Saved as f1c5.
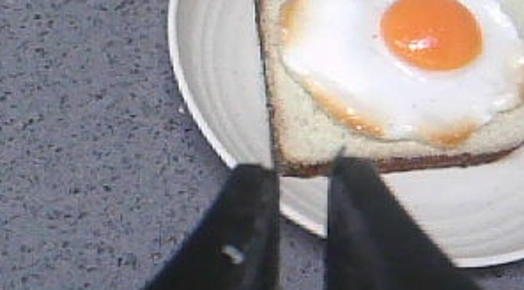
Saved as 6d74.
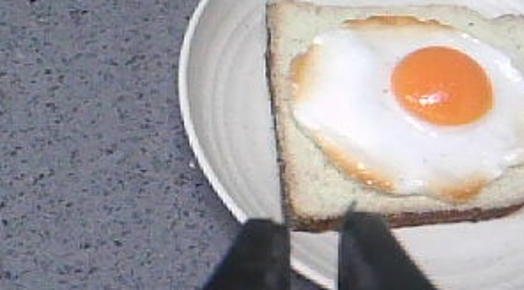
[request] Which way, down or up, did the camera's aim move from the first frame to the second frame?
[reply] Up
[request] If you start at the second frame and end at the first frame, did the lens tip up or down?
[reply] Down
